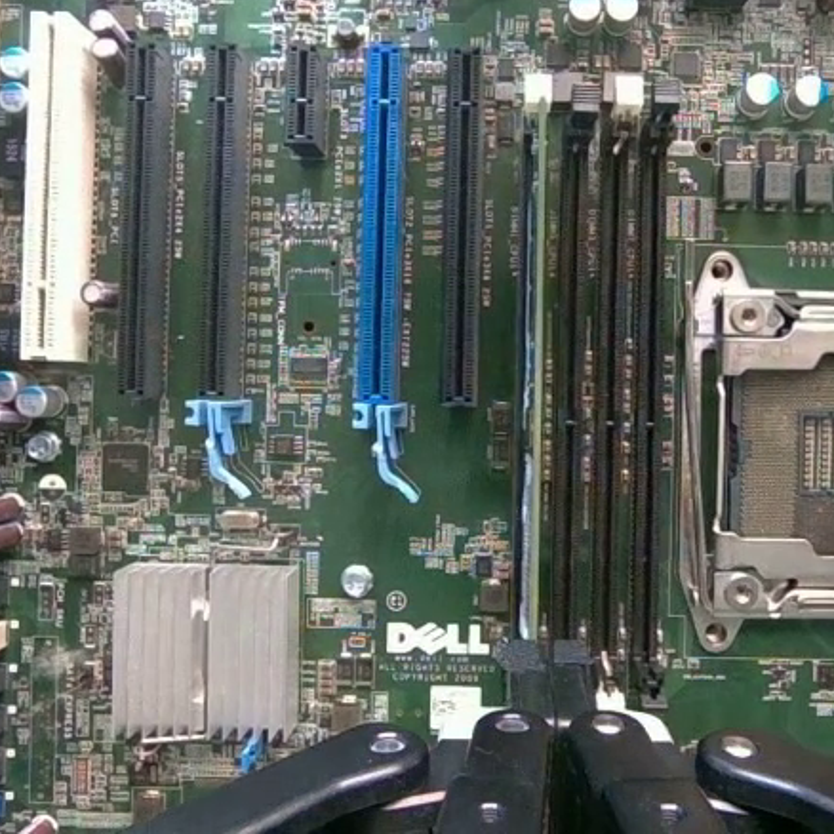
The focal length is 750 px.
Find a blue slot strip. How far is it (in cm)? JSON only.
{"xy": [379, 414], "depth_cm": 18.2}
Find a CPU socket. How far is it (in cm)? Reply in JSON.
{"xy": [833, 452], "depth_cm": 19.3}
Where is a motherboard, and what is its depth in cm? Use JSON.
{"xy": [442, 296], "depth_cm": 19.3}
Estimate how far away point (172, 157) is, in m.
0.196
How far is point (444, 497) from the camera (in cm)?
19.5
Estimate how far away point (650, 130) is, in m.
0.185
